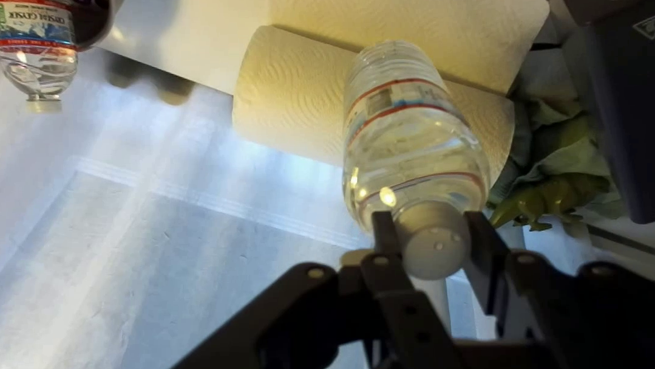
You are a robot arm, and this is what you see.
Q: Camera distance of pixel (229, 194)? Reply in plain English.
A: Along the camera's viewing axis, pixel (229, 194) is 0.519 m out.
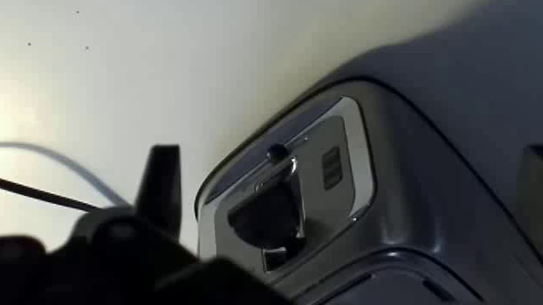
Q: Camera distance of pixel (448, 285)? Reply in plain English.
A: Along the camera's viewing axis, pixel (448, 285) is 0.309 m out.
